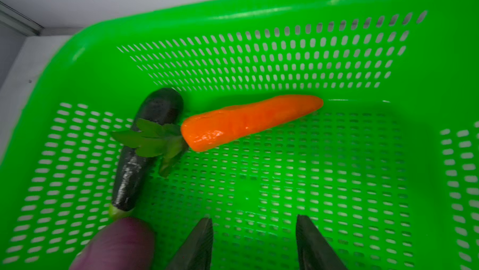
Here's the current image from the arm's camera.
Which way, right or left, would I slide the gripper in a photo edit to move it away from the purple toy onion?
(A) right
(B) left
(A) right
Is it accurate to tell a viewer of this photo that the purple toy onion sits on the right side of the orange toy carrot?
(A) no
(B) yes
(A) no
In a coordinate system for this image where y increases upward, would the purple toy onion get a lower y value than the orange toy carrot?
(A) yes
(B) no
(A) yes
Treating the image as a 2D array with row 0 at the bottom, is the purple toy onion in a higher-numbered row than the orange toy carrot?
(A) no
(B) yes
(A) no
